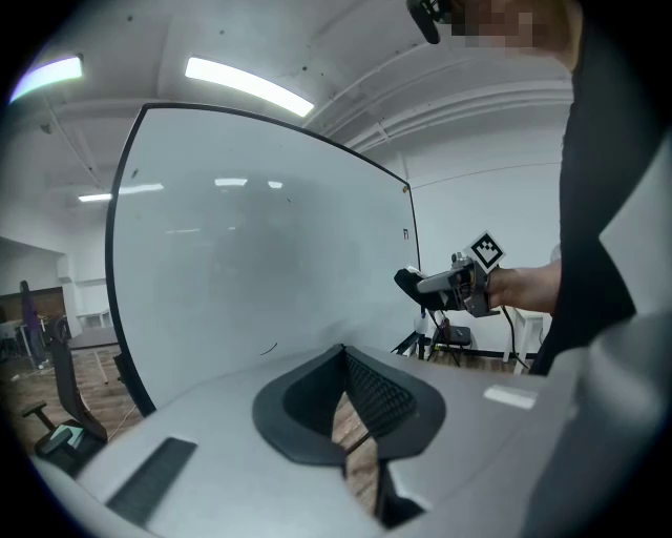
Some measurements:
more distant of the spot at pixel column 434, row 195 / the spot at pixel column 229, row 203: The spot at pixel column 434, row 195.
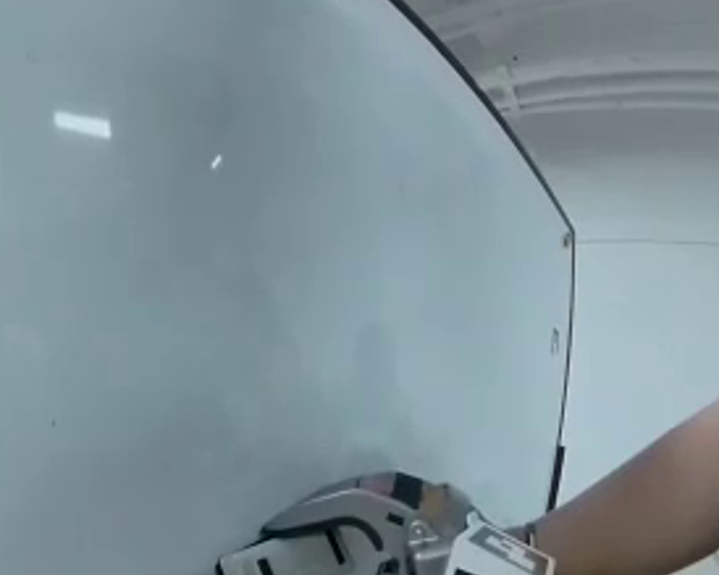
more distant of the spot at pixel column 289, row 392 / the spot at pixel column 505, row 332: The spot at pixel column 505, row 332.
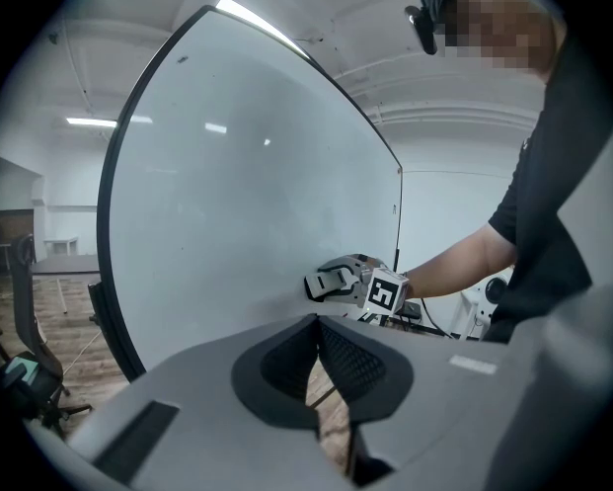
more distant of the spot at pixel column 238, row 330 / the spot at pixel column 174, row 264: The spot at pixel column 238, row 330.
